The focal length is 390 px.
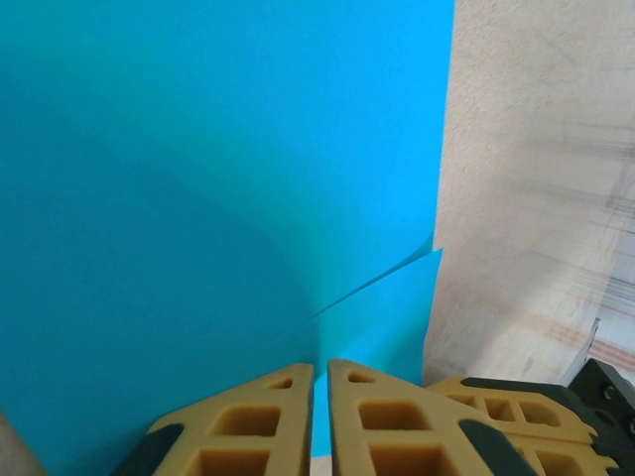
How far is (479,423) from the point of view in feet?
0.204

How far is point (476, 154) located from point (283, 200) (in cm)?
8.1

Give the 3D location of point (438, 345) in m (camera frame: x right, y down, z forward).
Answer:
(0.048, 0.042, 0.149)

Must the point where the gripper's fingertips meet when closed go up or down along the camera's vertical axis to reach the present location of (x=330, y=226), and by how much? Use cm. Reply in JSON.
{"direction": "up", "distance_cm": 3.6}

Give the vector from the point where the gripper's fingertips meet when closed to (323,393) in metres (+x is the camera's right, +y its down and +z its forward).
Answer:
(0.002, 0.006, 0.006)

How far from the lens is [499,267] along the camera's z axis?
174 millimetres

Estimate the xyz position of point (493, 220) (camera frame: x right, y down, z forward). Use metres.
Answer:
(0.071, -0.006, 0.151)

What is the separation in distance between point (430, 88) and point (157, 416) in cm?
9.0

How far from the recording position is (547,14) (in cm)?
13.0

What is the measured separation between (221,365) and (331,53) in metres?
0.060

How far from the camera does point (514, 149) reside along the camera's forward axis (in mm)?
145

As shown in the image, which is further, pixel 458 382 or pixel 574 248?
pixel 574 248

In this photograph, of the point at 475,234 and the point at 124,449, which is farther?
the point at 475,234

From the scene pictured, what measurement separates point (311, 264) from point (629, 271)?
25.53 inches

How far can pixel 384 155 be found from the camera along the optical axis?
87 millimetres

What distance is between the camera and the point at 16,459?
53mm

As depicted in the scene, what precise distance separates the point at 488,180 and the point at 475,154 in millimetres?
18

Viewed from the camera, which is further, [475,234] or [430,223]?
[475,234]

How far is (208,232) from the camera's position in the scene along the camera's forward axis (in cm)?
6.2

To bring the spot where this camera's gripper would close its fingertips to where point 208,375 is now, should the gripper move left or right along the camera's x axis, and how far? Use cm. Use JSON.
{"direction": "left", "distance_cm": 2.0}

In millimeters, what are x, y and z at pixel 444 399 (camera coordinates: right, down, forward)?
(24, 30, 71)

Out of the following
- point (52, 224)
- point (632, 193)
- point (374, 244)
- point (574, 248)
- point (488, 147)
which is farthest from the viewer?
point (632, 193)

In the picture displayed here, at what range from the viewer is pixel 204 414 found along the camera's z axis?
6.8cm

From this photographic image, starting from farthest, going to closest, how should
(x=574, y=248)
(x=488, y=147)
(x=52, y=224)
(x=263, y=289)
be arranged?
(x=574, y=248) > (x=488, y=147) > (x=263, y=289) > (x=52, y=224)

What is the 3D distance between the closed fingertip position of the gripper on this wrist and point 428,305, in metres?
0.051

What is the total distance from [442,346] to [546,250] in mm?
118

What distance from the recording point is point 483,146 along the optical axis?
0.125 metres
